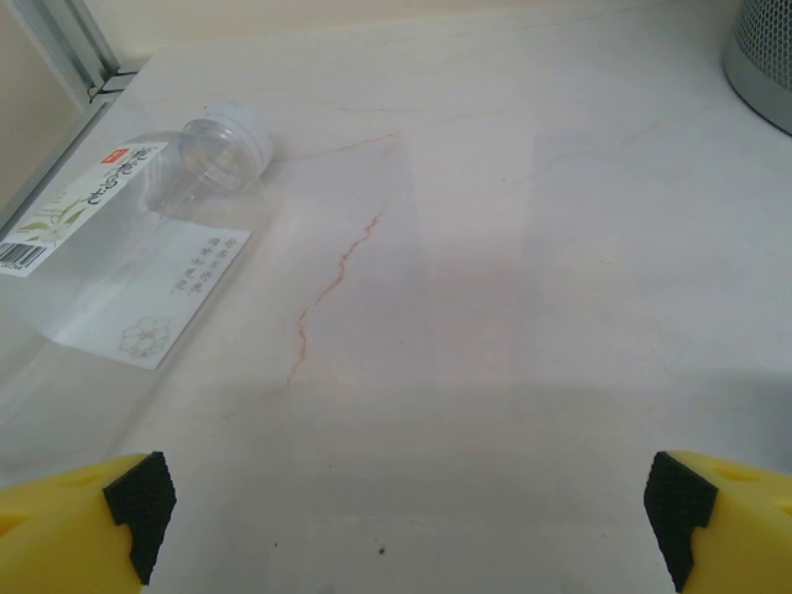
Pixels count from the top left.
pre-approach fingertip alignment for the white cap: left: 8.2 cm and up: 5.0 cm
the small bottle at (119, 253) separation from fingertips: 20.9 cm
